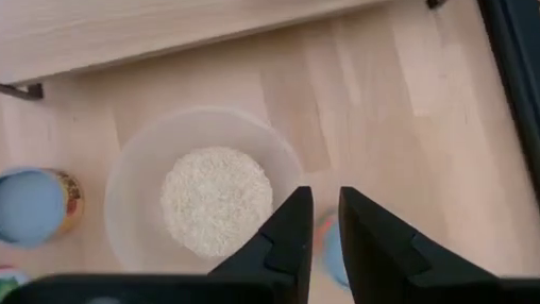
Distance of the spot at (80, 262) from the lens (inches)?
12.5 inches.
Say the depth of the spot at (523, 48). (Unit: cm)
32.2 centimetres.
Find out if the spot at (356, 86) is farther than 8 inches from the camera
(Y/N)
Y.
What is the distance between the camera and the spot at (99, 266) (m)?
0.317 metres.
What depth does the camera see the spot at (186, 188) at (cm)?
31.2 centimetres.
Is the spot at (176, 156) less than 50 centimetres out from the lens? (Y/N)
Y.
